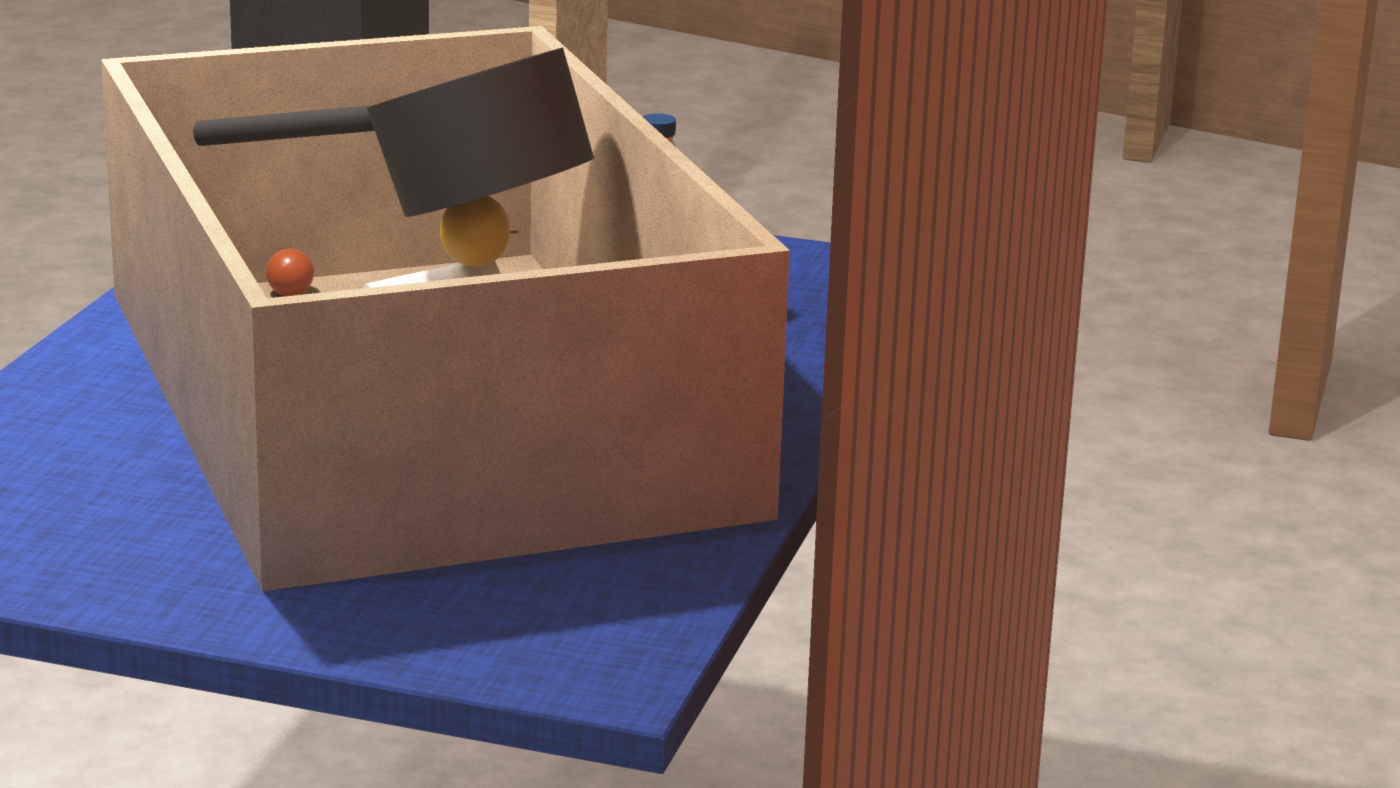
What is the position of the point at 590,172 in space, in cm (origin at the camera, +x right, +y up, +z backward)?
(-9.5, 19.2, -249.5)

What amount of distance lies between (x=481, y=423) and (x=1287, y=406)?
2.231m

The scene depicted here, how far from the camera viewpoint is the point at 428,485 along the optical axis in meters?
2.082

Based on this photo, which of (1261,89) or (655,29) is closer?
(1261,89)

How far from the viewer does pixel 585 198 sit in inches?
99.09

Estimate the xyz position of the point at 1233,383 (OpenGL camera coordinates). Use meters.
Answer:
(0.793, 0.016, -4.275)

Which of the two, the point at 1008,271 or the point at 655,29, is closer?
the point at 1008,271

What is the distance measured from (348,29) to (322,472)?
1923mm

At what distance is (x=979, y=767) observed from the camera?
2.504 metres

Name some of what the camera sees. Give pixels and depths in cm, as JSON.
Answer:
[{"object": "ball", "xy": [290, 272], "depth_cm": 255.7}]

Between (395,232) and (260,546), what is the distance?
2.100 feet

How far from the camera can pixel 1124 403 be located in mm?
4195

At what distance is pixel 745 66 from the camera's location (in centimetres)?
566.5

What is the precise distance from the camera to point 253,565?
2087mm

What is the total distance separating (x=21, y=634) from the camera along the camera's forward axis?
2.019m

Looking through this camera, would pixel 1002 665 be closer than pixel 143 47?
Yes

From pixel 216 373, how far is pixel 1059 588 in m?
1.736

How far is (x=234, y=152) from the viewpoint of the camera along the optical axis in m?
2.554
